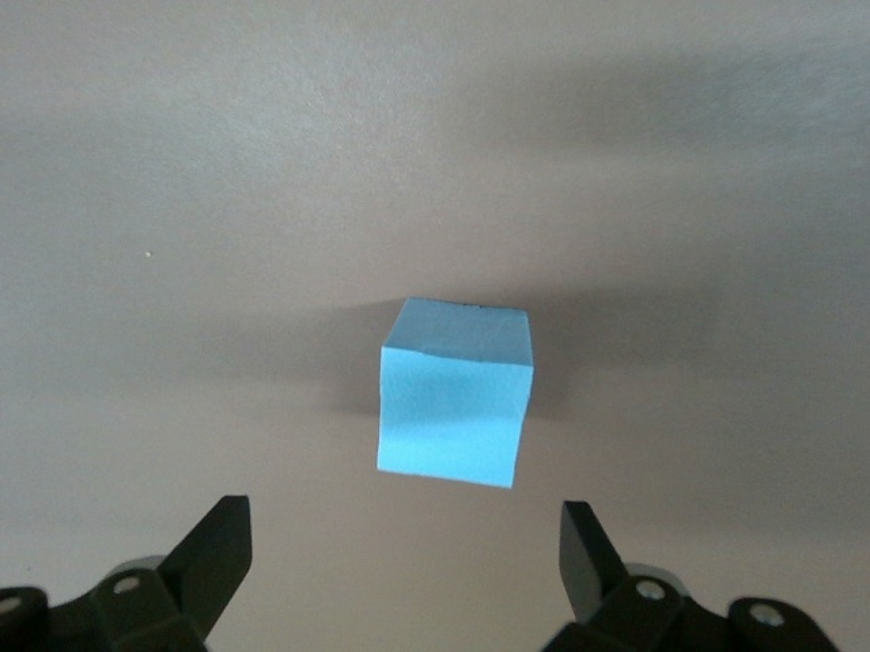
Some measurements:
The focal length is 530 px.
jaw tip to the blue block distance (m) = 0.066
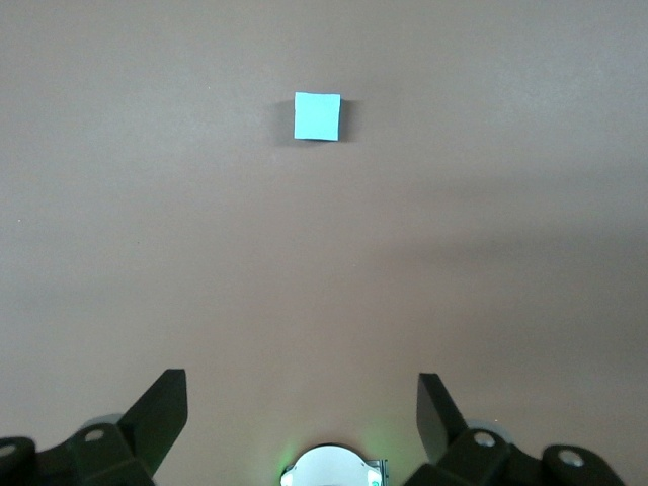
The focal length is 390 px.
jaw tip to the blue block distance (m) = 0.450
